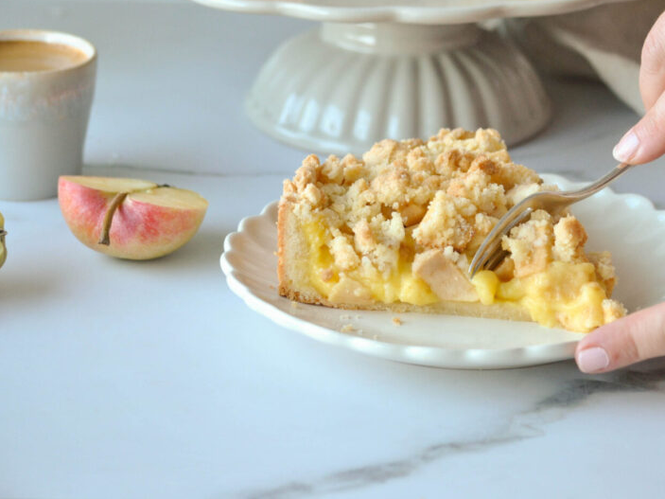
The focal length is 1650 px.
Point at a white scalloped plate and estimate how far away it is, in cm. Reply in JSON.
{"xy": [485, 341], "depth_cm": 60.2}
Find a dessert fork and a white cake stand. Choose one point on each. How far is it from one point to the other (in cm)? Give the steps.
Dessert fork: pixel (522, 213), depth: about 62.5 cm
White cake stand: pixel (393, 42), depth: about 83.9 cm
Gap in the image plane: about 9.8 cm
Depth gap = 83.9 - 62.5 = 21.4 cm
Distance = sqrt(gap in the image plane^2 + depth gap^2) = sqrt(9.8^2 + 21.4^2) = 23.5 cm
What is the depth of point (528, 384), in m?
0.607
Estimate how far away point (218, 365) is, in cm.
61.5
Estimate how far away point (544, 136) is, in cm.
86.4
